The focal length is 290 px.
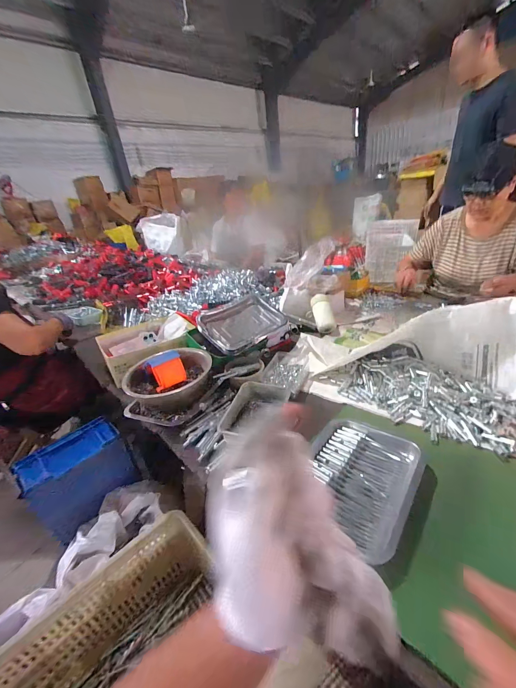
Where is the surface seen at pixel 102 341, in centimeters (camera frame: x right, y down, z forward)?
(-51.6, -0.6, 96.7)

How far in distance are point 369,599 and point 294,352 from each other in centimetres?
76.2

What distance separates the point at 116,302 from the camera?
1.528 metres

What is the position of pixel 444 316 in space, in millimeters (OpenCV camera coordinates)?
(437, -63, 669)

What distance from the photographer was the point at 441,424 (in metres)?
0.597

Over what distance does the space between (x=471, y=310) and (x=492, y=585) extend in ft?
2.111

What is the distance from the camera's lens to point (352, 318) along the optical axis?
3.694 ft

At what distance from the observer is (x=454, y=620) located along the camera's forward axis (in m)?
0.137

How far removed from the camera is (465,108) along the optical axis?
5.590 ft

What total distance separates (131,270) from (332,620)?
1.961m

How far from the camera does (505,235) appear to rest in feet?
4.017

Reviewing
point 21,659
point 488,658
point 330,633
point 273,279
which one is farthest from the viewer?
point 273,279

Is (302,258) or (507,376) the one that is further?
(302,258)

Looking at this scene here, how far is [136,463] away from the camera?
4.009 ft

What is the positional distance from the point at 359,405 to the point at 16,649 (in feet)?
3.147

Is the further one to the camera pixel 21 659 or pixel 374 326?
pixel 374 326

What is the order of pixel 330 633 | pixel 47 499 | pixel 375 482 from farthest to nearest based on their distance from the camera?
pixel 47 499 → pixel 375 482 → pixel 330 633

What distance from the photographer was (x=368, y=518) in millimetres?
445

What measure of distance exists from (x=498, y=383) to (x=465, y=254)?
885 millimetres

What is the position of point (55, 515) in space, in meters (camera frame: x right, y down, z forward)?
(-0.784, 0.666, 1.108)

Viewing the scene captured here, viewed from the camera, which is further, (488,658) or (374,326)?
(374,326)

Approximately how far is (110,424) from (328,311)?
908 millimetres

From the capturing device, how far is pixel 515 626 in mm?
138
